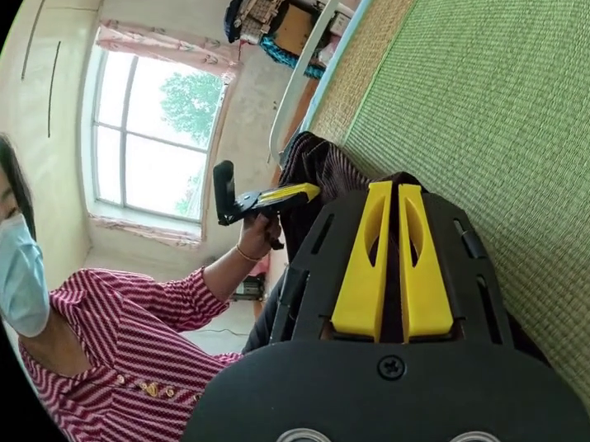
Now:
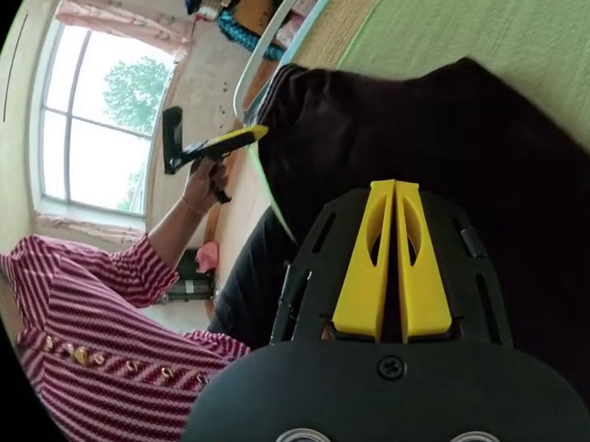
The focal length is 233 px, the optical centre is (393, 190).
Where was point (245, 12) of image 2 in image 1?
[286, 36]
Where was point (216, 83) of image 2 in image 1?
[266, 102]
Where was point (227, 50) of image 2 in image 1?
[274, 71]
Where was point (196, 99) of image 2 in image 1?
[248, 118]
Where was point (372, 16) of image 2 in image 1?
[381, 70]
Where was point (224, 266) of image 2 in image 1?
[275, 272]
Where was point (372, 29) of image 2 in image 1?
[380, 87]
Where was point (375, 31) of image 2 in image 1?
[382, 91]
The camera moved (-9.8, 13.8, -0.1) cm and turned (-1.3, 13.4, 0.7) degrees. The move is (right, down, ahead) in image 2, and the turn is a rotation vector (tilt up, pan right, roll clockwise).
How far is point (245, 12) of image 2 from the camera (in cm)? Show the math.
In image 1: (286, 36)
Lens distortion: too large to triangulate
Estimated depth ≈ 164.7 cm
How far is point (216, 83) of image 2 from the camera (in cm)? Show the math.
In image 1: (266, 102)
Lens distortion: too large to triangulate
Estimated depth ≈ 244.1 cm
